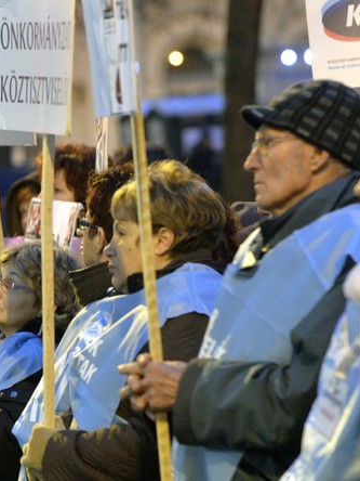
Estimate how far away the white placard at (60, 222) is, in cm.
1155.9
